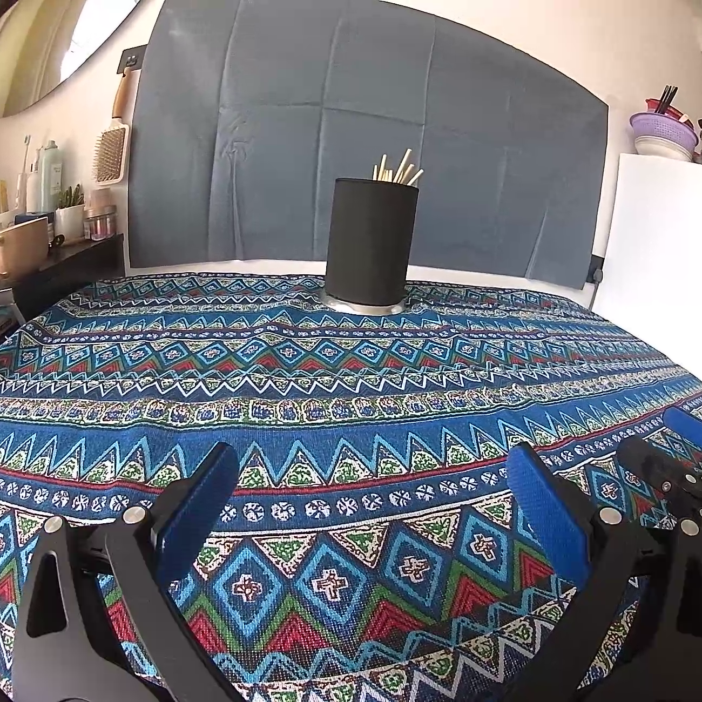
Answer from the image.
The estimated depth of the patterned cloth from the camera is 129 mm.
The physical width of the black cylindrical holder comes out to 102 mm.
